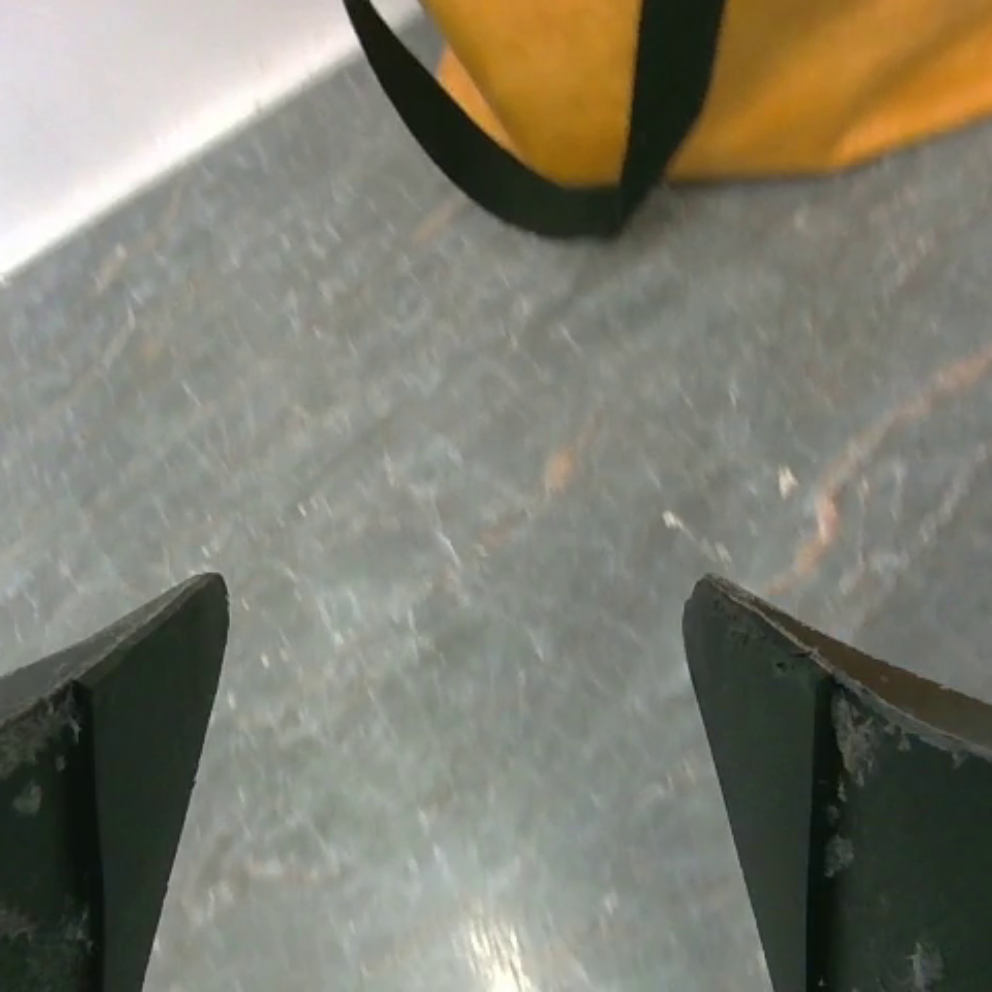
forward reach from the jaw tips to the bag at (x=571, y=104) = 25.5 cm.
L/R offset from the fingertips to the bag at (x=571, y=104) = Right 5.0 cm.
